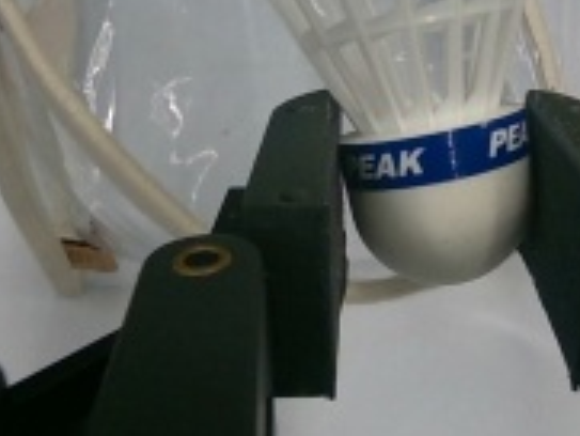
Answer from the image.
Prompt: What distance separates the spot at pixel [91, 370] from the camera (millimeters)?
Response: The spot at pixel [91, 370] sits about 76 millimeters away.

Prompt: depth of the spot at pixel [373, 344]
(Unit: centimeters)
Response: The camera is 31.3 centimeters from the spot at pixel [373, 344].

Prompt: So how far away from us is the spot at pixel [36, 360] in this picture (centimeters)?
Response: Looks like 32.1 centimeters.

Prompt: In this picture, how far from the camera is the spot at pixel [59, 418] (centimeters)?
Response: Maybe 7.4 centimeters.

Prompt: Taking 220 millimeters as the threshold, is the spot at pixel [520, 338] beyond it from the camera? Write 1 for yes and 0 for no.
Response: 1

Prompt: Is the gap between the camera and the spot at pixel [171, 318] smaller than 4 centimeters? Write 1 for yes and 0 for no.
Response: 0

